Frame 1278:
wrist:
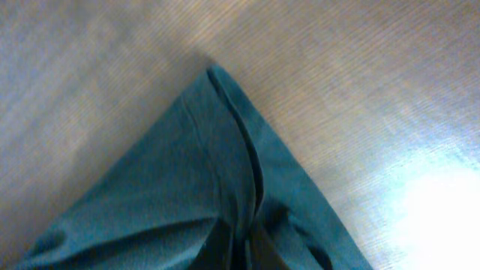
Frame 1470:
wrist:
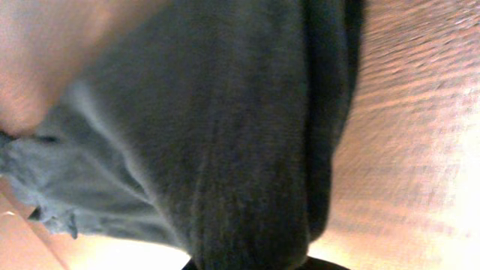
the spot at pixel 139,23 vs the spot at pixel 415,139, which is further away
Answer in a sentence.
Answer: Of the pair the spot at pixel 139,23 and the spot at pixel 415,139, the one farther out is the spot at pixel 139,23.
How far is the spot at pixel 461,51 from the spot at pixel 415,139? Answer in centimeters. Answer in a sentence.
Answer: Between the spot at pixel 461,51 and the spot at pixel 415,139, the distance is 3.4 centimetres.
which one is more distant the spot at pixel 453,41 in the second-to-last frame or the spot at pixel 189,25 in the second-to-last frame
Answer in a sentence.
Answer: Of the spot at pixel 453,41 in the second-to-last frame and the spot at pixel 189,25 in the second-to-last frame, the more remote from the camera is the spot at pixel 189,25 in the second-to-last frame.
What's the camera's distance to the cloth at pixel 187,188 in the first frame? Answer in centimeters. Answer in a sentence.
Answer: From where the picture was taken, the cloth at pixel 187,188 in the first frame is about 17.9 centimetres away.
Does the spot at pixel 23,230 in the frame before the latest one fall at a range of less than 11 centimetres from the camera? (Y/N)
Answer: N
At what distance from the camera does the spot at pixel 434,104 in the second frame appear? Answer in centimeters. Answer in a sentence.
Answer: The distance between the lens and the spot at pixel 434,104 in the second frame is 8.8 centimetres.
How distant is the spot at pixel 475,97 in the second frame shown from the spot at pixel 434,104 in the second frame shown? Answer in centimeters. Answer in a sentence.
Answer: Going straight from the spot at pixel 434,104 in the second frame shown to the spot at pixel 475,97 in the second frame shown covers 1.1 centimetres.
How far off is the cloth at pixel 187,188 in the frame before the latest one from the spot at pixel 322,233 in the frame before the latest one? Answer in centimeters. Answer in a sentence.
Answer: distance from the spot at pixel 322,233 in the frame before the latest one to the cloth at pixel 187,188 in the frame before the latest one is roughly 9.9 centimetres
